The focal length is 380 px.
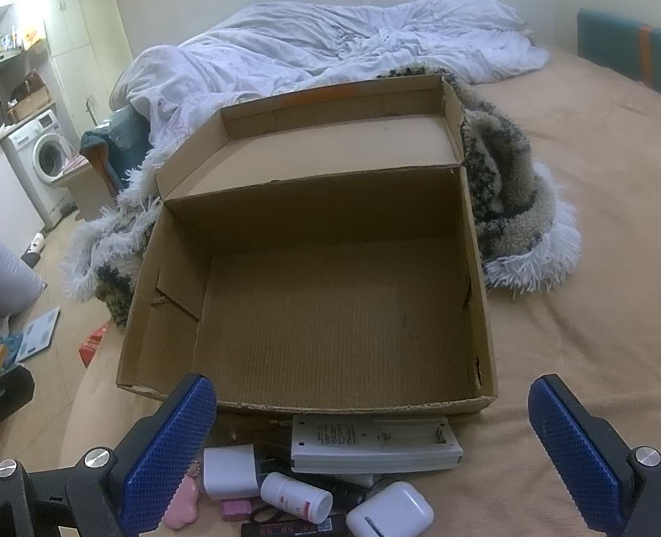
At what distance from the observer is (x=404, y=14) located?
4.464 ft

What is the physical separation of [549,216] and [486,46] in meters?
1.076

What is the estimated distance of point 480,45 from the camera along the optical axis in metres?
1.062

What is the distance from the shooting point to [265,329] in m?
0.368

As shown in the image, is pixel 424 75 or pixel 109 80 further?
pixel 109 80

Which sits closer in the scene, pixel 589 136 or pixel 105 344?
pixel 105 344

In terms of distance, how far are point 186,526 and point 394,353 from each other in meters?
0.241

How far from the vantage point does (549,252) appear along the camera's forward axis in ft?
1.091

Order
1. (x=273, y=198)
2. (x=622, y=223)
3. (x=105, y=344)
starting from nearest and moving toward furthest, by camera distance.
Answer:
(x=273, y=198) < (x=622, y=223) < (x=105, y=344)

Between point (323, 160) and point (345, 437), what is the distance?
23.5cm

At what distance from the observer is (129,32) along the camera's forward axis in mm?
1458

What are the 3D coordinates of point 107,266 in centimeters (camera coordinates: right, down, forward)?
(-28.1, -0.3, 41.3)

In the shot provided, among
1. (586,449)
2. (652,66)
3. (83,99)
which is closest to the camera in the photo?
(586,449)

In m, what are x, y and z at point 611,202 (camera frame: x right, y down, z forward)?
(0.390, -0.095, 0.414)

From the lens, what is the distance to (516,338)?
0.311 m

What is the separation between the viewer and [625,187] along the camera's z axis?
43.2 cm

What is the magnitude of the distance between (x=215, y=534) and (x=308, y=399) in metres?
0.147

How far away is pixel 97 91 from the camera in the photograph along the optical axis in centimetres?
273.0

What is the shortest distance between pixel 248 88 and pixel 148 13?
121.3 centimetres

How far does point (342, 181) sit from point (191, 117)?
445 mm

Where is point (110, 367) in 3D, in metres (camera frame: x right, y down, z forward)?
(-0.280, 0.122, 0.404)

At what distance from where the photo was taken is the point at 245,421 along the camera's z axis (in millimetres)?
312

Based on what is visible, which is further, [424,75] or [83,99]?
[83,99]
